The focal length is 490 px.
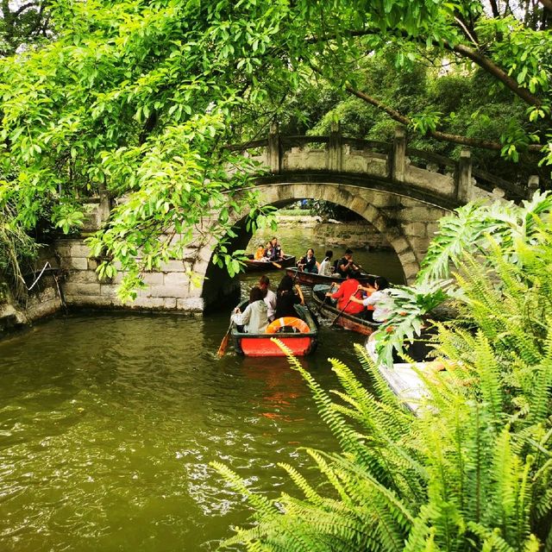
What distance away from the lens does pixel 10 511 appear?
500cm

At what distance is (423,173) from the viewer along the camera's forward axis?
1033 cm

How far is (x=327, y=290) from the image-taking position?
1319 centimetres

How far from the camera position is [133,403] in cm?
741

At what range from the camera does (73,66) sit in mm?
5488

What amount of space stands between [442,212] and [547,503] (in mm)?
9538

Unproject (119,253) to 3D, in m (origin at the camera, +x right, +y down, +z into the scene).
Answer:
(-1.54, -0.22, 4.80)

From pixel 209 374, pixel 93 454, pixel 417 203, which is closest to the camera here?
pixel 93 454

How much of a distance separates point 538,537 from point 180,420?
239 inches

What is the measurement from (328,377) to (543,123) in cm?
677

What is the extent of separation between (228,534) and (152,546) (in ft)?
2.33

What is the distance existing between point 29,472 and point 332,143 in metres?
8.39

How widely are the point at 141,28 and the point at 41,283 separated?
805 centimetres

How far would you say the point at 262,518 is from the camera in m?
1.76

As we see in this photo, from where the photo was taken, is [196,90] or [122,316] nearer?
[196,90]

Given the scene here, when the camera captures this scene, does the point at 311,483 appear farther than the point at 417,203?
No

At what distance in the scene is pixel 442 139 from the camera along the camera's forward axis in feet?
27.5

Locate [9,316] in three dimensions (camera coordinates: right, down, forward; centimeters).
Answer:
(-544, 84, 999)

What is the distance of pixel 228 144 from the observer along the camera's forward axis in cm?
823

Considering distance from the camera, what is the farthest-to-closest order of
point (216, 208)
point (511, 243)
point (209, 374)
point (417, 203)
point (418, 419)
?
point (417, 203) > point (209, 374) > point (216, 208) > point (511, 243) > point (418, 419)

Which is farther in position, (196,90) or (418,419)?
(196,90)

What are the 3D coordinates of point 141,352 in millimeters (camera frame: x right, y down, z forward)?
(-2631, 1497, 9578)

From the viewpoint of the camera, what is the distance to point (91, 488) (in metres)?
5.36
